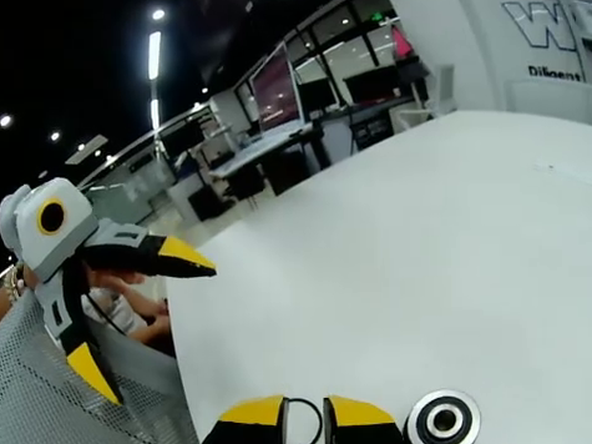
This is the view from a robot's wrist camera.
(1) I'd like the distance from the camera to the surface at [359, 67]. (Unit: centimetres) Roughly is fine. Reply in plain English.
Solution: The surface at [359, 67] appears at a camera distance of 324 cm.
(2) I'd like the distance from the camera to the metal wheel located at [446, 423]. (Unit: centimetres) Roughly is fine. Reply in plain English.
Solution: The metal wheel located at [446, 423] appears at a camera distance of 9 cm.
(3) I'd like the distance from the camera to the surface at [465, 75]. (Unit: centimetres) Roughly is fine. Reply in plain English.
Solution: The surface at [465, 75] appears at a camera distance of 149 cm.
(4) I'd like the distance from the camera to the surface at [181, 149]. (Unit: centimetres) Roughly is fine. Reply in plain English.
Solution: The surface at [181, 149] appears at a camera distance of 330 cm.
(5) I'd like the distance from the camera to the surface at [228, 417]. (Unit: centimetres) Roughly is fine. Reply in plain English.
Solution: The surface at [228, 417] appears at a camera distance of 6 cm.
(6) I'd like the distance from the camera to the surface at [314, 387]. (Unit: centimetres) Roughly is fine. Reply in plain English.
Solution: The surface at [314, 387] appears at a camera distance of 16 cm.
